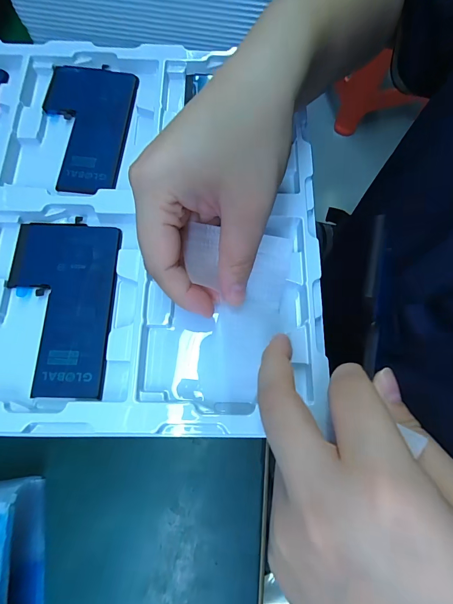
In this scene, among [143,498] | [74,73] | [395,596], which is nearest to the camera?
[395,596]

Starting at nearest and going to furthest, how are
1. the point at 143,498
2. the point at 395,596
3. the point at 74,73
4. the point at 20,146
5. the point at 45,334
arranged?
1. the point at 395,596
2. the point at 45,334
3. the point at 20,146
4. the point at 74,73
5. the point at 143,498

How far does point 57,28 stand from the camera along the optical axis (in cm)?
38.1

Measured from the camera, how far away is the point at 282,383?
14.1 cm

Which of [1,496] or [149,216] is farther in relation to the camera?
[1,496]

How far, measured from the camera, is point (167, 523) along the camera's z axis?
11.13 inches

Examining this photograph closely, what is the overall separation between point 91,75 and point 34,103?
0.050 metres

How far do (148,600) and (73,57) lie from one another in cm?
43.5

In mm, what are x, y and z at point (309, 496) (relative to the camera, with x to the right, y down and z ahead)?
(28, 66, 110)

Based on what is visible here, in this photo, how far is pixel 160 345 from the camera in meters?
0.199

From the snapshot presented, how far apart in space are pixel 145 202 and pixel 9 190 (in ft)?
0.419

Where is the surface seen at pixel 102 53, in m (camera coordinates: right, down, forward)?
(-0.096, -0.192, 0.252)

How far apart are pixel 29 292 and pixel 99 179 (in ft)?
0.295

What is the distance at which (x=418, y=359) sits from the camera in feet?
0.658

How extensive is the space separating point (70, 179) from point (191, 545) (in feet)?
1.004

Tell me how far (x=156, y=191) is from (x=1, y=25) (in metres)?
0.668

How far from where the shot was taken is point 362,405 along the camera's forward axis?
4.78 inches

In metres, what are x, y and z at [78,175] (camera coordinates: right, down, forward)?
(-0.103, -0.088, 0.226)

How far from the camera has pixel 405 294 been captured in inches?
8.27

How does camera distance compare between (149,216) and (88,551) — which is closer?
(149,216)

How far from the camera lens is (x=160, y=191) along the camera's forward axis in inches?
5.74

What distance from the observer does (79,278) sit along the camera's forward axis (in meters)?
0.205
